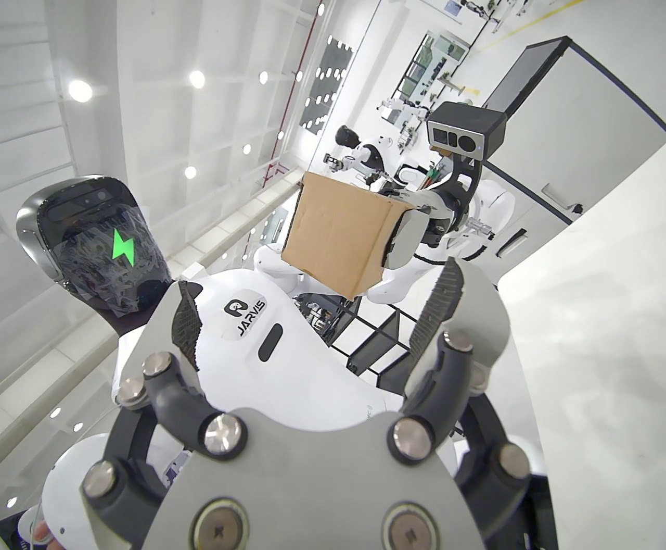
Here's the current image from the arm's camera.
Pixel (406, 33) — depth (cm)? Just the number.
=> 532.5
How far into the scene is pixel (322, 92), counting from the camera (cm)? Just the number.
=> 663.6
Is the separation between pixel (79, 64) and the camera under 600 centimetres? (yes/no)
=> Yes.
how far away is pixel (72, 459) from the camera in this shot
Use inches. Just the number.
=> 10.0
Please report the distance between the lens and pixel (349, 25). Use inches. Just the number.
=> 223.2
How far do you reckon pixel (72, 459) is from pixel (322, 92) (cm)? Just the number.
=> 800.9
